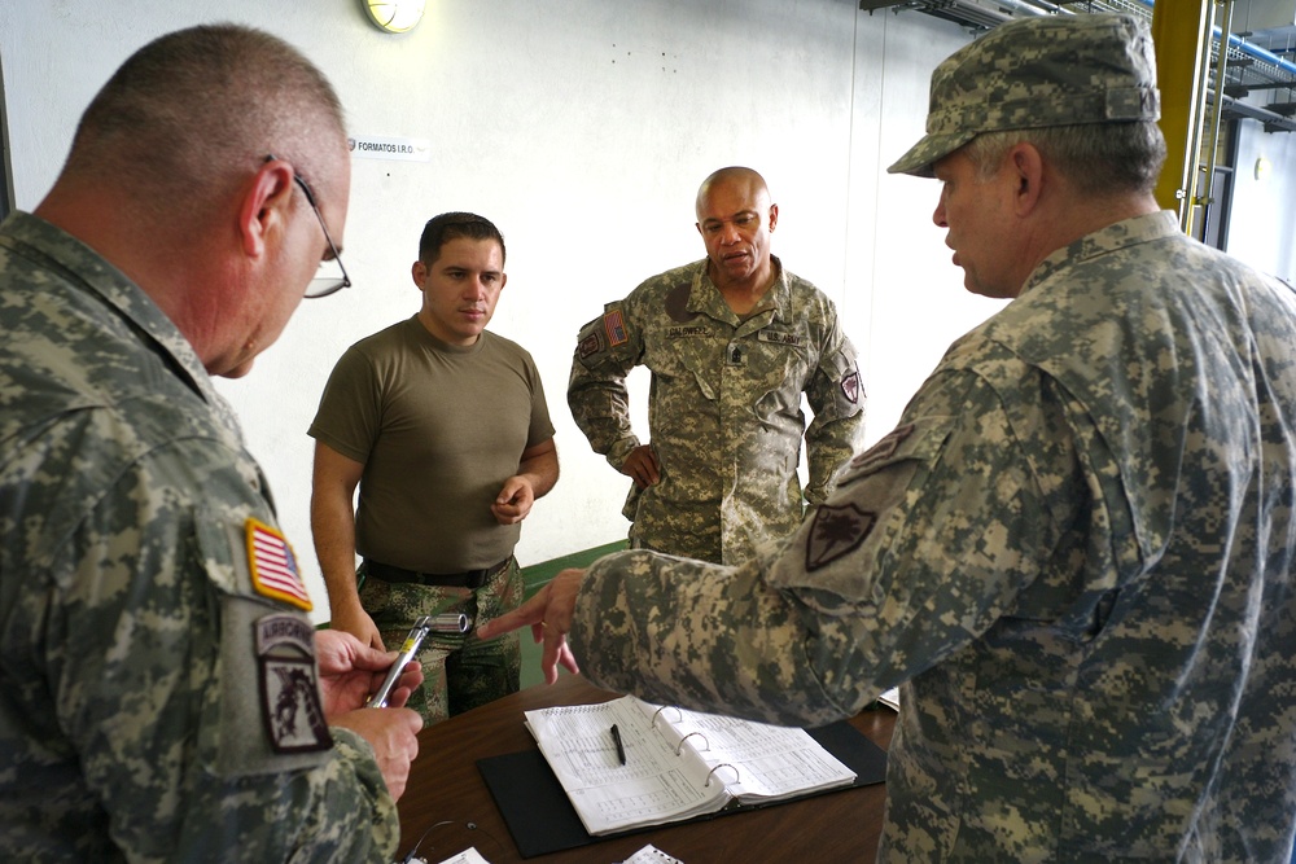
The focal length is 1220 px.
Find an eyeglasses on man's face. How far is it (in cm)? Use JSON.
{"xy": [322, 277], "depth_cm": 124.2}
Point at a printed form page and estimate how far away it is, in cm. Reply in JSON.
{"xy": [757, 754], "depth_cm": 151.4}
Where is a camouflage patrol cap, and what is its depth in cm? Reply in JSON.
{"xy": [1037, 82], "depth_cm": 115.6}
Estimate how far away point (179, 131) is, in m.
0.986
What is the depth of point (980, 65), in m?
1.187
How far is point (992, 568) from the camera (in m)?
1.057
